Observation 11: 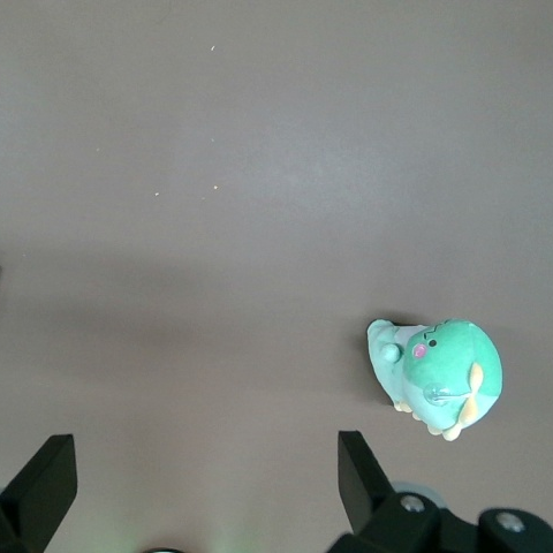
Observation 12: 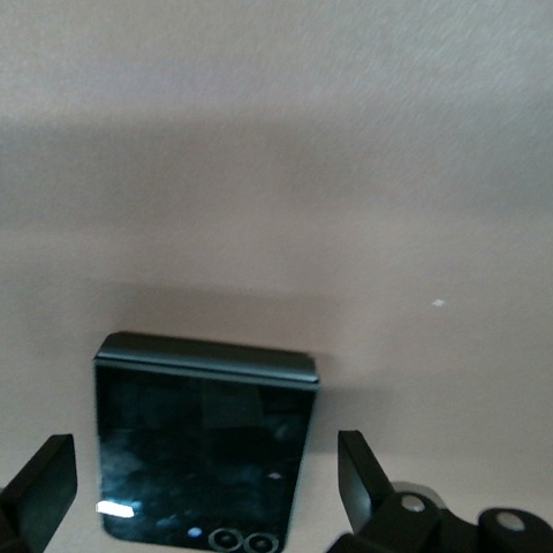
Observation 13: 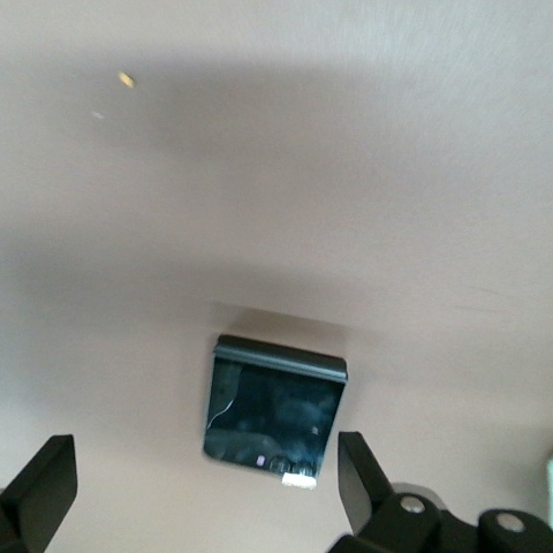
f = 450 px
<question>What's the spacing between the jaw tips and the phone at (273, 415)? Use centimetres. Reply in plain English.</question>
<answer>About 9.5 cm.</answer>
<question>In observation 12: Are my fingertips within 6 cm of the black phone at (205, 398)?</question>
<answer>yes</answer>
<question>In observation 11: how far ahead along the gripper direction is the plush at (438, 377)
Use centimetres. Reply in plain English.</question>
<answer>About 30.2 cm, forward only.</answer>
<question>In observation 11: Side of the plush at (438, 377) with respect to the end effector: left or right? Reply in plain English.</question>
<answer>Looks like right.</answer>
